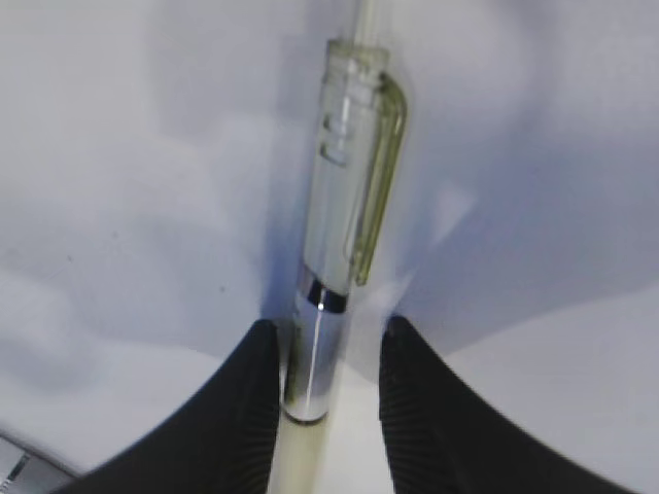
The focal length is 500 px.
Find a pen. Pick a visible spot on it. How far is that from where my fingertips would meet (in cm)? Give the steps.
Where the fingertips would meet: pixel (326, 333), depth ≈ 12.1 cm
Pen: pixel (362, 102), depth ≈ 8.6 cm
Ahead = object depth − fingertip depth = 8.6 − 12.1 = -3.5 cm
Right of the fingertips ≈ 0.7 cm
Down from the fingertips ≈ -4.7 cm
Distance = √(ahead² + right² + down²) = √((-3.5)² + 0.7² + (-4.7)²) = 5.9 cm
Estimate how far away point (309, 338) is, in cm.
11.0
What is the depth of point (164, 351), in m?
0.129
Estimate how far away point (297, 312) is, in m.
0.110
